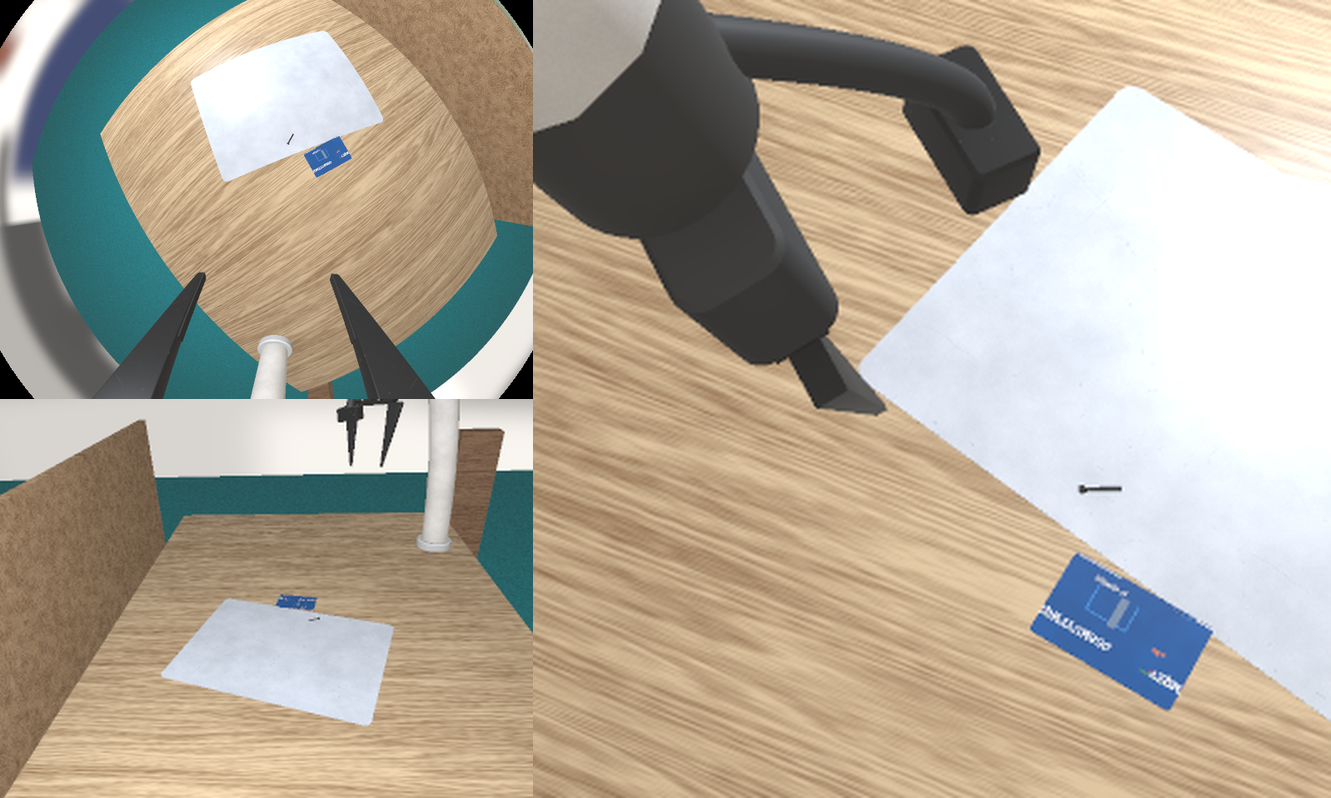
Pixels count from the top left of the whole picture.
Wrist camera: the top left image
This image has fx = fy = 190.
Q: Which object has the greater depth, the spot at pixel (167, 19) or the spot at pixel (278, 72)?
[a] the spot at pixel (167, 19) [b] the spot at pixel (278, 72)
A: a
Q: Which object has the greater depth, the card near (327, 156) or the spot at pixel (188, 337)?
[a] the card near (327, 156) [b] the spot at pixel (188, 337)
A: b
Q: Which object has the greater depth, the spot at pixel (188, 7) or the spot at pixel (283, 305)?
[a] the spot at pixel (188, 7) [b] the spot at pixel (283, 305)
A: a
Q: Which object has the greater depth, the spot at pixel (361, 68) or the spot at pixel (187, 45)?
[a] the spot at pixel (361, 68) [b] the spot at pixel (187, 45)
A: b
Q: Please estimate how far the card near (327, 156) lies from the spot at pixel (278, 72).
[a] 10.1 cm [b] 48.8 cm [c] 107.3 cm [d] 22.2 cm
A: d
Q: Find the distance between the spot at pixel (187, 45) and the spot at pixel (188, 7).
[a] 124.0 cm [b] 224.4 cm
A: b
